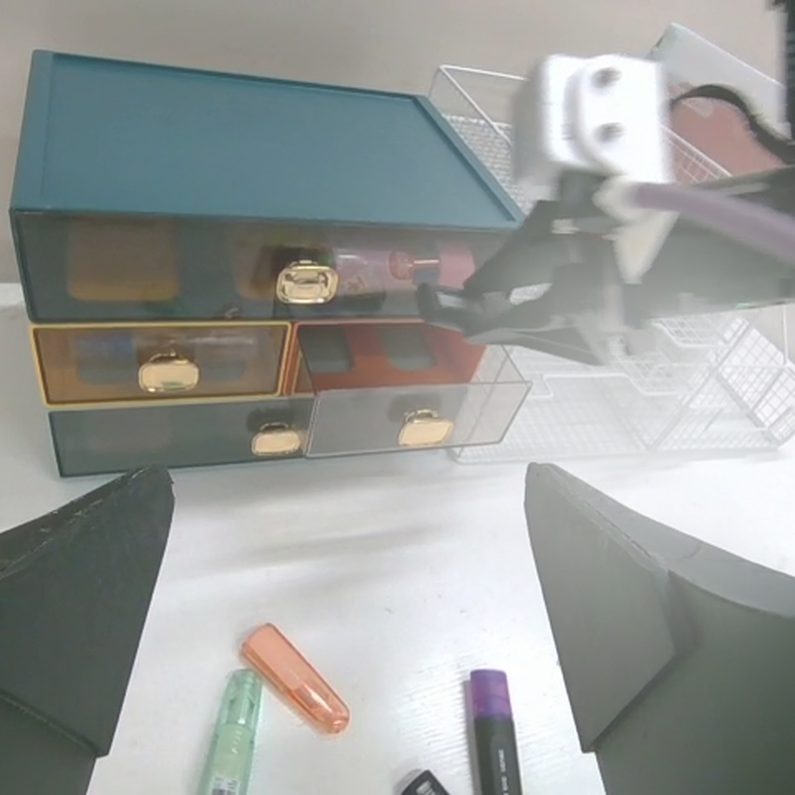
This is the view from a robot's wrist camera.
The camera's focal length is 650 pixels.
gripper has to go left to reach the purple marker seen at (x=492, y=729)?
No
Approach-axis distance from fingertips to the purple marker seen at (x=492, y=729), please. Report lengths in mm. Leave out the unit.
18
